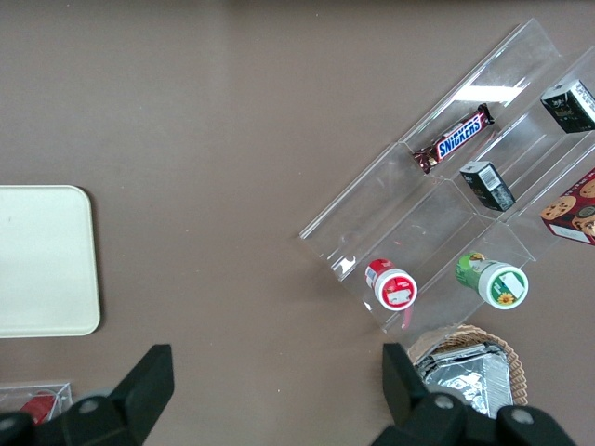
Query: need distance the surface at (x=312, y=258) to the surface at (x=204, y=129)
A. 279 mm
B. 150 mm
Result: A
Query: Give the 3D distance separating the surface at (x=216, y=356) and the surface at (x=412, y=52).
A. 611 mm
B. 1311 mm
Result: A
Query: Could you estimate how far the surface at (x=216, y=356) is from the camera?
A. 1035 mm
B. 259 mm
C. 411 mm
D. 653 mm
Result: D
